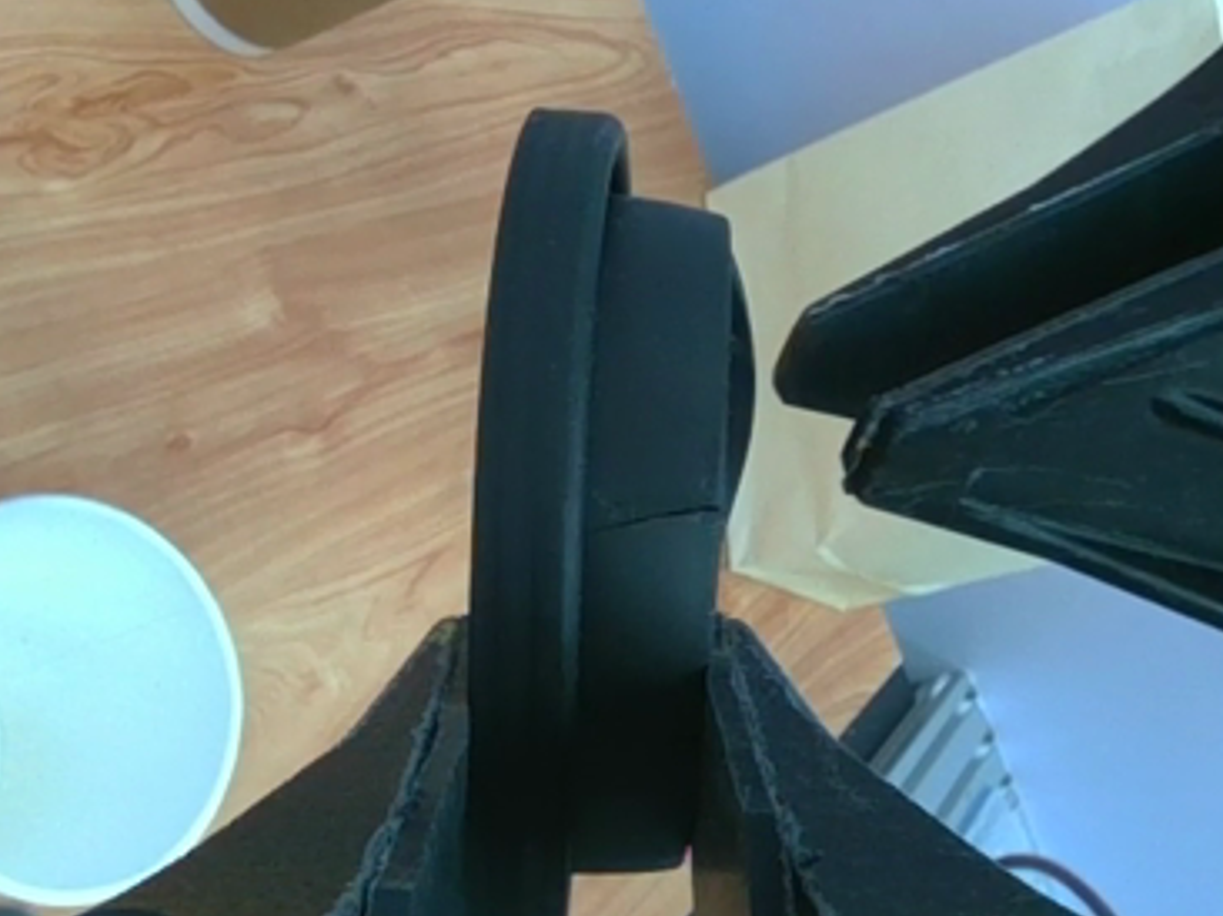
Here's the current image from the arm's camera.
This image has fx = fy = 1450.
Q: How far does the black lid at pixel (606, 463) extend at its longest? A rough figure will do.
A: Probably 6 cm.
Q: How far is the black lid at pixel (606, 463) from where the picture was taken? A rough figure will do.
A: Somewhere near 12 cm.
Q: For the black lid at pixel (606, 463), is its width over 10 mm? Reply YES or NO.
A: YES.
